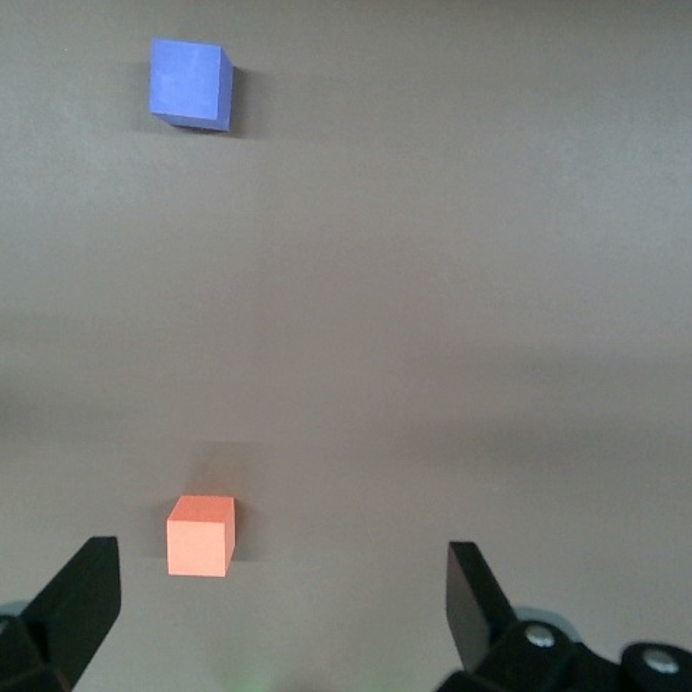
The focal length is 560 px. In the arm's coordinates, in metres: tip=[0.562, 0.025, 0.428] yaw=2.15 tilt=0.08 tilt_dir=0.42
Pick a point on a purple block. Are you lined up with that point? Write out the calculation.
Purple block: pixel (191, 84)
Spot straight below the gripper: (315, 326)
Offset right in the picture ≈ -0.104 m
Offset up in the picture ≈ 0.223 m
Picture right, in the arm's axes = (cos(yaw), sin(yaw)) = (cos(2.15), sin(2.15)) = (-0.547, 0.837)
Picture up, in the arm's axes = (-sin(yaw), cos(yaw)) = (-0.837, -0.547)
Move = offset right × picture right + offset up × picture up = -0.104 × (-0.547, 0.837) + 0.223 × (-0.837, -0.547) = (-0.130, -0.209) m
Target = tip + move = (0.562, 0.025) + (-0.130, -0.209) = (0.432, -0.184) m
Distance to move = √((-0.130)² + (-0.209)²) = 0.246 m
Lined up (within 0.02 m)? 0.246 ≥ 0.02, so no
